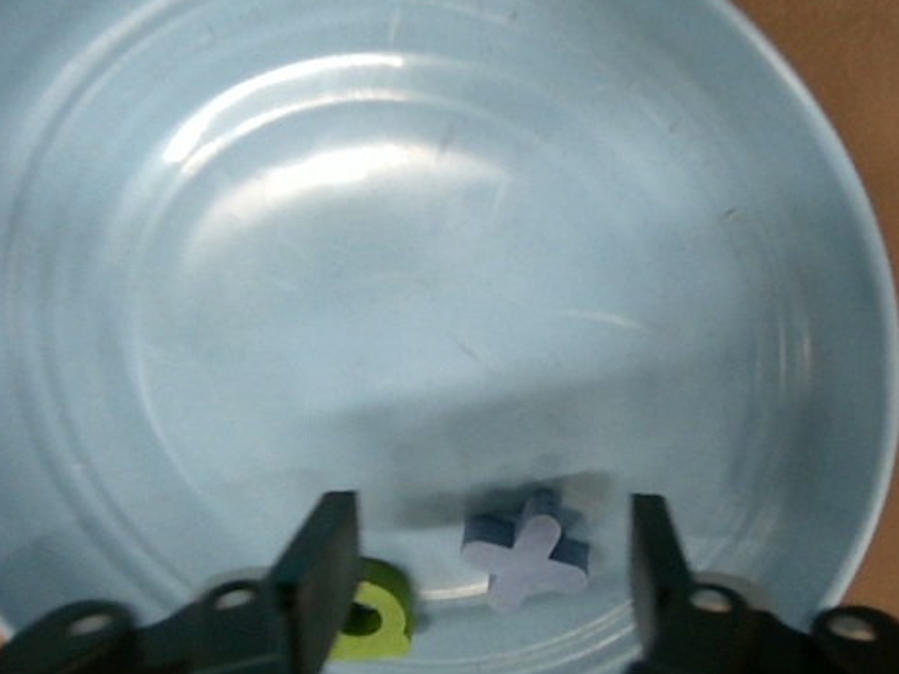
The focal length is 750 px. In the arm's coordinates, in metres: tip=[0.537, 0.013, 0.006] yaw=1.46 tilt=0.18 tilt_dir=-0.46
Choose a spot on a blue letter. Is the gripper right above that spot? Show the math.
Blue letter: at (531, 553)
Spot straight below the gripper: (492, 552)
Error right in the image ≈ 0.008 m
Error up in the image ≈ 0.000 m
Image right, in the arm's axes = (cos(yaw), sin(yaw)) = (cos(1.46), sin(1.46)) = (0.111, 0.994)
Image up, in the arm's axes = (-sin(yaw), cos(yaw)) = (-0.994, 0.111)
Move = error right × image right + error up × image up = 0.008 × (0.111, 0.994) + 0.000 × (-0.994, 0.111) = (0.001, 0.008) m
New position = tip + move = (0.537, 0.013) + (0.001, 0.008) = (0.538, 0.021) m
Length of the move = √(0.001² + 0.008²) = 0.008 m
Lined up (within 0.02 m)? 0.008 < 0.02, so yes
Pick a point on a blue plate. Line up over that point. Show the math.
Blue plate: at (763, 191)
Spot straight below the gripper: (492, 552)
Error right in the image ≈ 0.053 m
Error up in the image ≈ 0.081 m
Image right, in the arm's axes = (cos(yaw), sin(yaw)) = (cos(1.46), sin(1.46)) = (0.111, 0.994)
Image up, in the arm's axes = (-sin(yaw), cos(yaw)) = (-0.994, 0.111)
Move = error right × image right + error up × image up = 0.053 × (0.111, 0.994) + 0.081 × (-0.994, 0.111) = (-0.075, 0.062) m
New position = tip + move = (0.537, 0.013) + (-0.075, 0.062) = (0.462, 0.075) m
Length of the move = √((-0.075)² + 0.062²) = 0.097 m
Lined up to begin with (within 0.02 m)? 0.097 ≥ 0.02, so no
